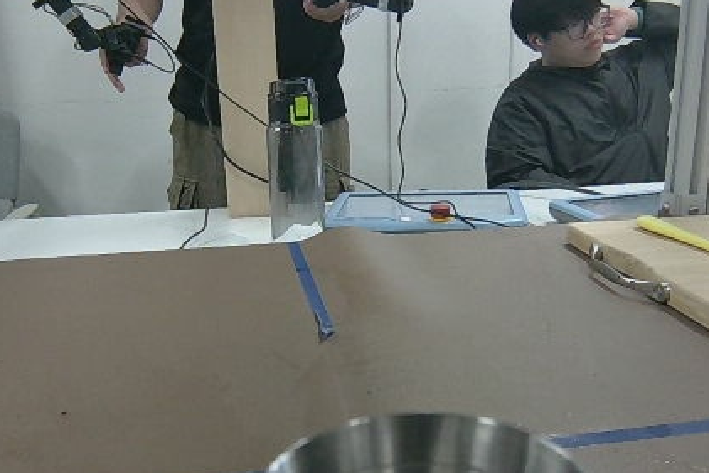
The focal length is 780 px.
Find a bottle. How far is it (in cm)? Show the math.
Position in the image: (293, 133)
Endpoints: (267, 159), (320, 156)
Span in pixels = √((320 - 267)² + (159 - 156)²) = 53 px
Real span ≈ 6.4 cm
Depth = focal length × real span / span in pixels = 780 × 6.4 / 53 = 94.2 cm
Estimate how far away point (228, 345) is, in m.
0.48
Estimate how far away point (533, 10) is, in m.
1.91
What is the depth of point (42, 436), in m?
0.37
